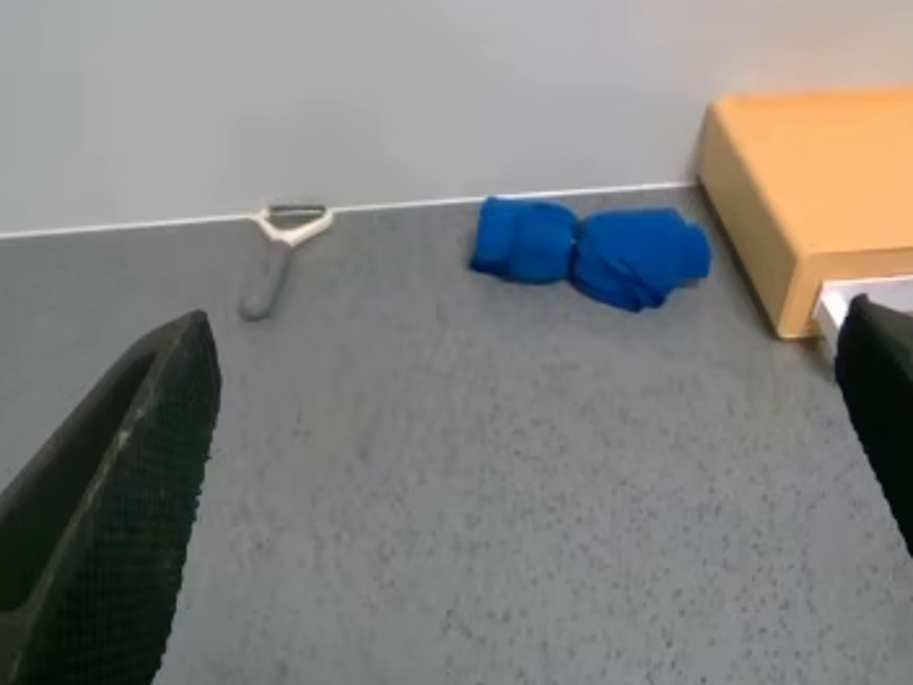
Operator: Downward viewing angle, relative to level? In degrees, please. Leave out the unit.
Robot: 43
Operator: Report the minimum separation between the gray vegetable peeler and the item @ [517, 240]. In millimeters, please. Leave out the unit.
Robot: 131
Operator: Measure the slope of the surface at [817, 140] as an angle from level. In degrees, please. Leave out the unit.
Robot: 1
